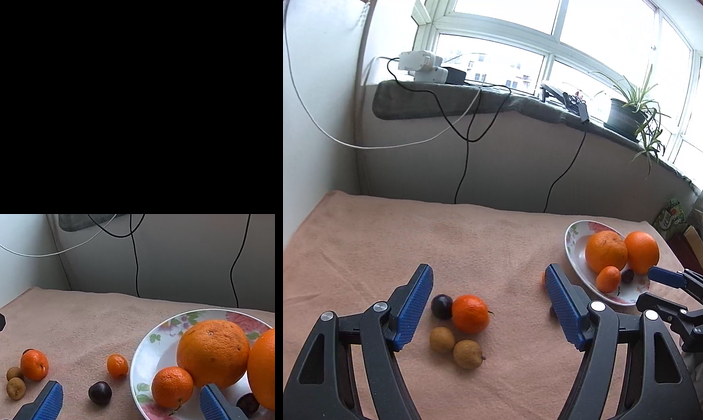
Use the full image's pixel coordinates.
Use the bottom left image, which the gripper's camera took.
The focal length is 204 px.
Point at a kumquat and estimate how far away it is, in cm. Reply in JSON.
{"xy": [117, 366], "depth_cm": 22.5}
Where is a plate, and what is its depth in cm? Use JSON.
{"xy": [148, 353], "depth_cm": 22.0}
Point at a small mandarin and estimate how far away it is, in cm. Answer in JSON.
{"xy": [172, 387], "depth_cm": 15.5}
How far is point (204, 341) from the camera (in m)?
0.169
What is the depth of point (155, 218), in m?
0.382
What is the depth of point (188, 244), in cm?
38.8
